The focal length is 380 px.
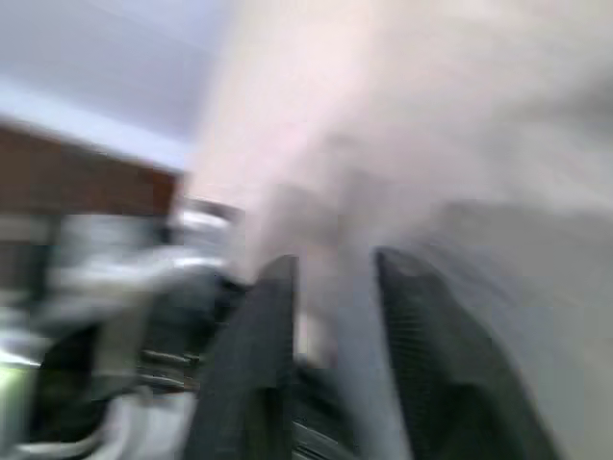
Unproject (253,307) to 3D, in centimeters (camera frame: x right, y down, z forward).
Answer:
(-1.1, 1.5, 7.6)

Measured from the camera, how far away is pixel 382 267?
9.2 centimetres

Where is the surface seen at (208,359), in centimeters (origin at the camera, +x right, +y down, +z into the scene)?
(-1.7, 2.3, 6.7)

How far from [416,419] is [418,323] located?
0.062ft

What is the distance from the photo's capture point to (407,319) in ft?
0.25

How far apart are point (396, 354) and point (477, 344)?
2.0 centimetres

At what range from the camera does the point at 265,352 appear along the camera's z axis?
0.07 metres

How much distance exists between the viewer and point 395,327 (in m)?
0.08

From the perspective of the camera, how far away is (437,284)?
0.08 meters

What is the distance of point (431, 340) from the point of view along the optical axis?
0.07 meters

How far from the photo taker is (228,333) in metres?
0.07

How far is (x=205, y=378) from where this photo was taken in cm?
6.4

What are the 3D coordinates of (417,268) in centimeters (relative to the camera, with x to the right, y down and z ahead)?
(2.6, 0.9, 8.8)

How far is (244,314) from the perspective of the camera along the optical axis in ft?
0.24
